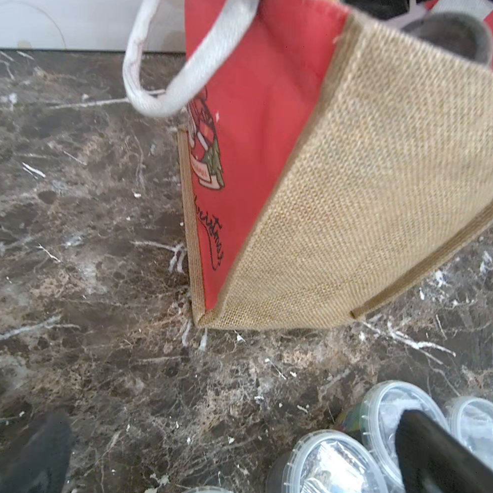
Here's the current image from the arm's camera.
Fingertips to the canvas bag @ <361, 148>, what's the distance (inches)?
Roughly 5 inches.
